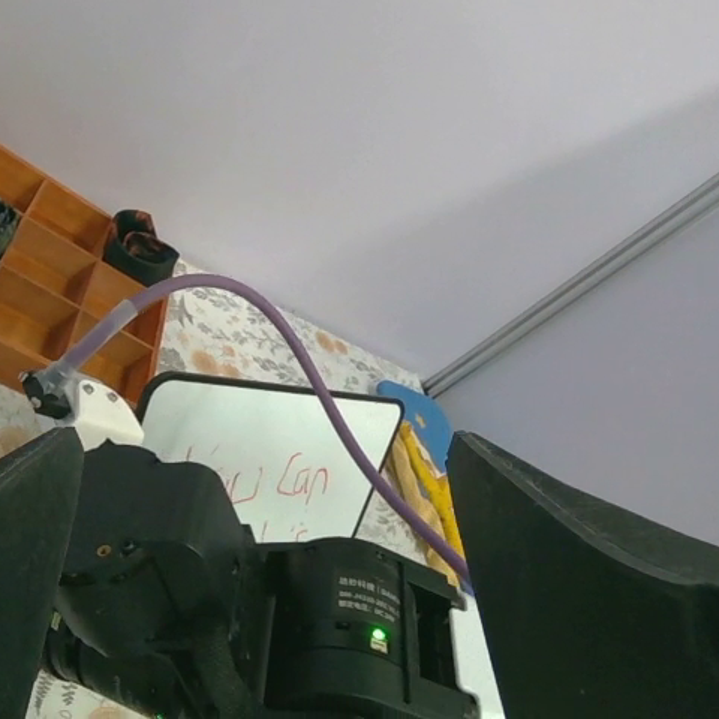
Is the whiteboard at pixel 249,427 sitting left or right of the fingertips?
Answer:
Left.
What is the distance between the camera and the whiteboard at pixel 249,427 in mm?
Answer:
About 497 mm.
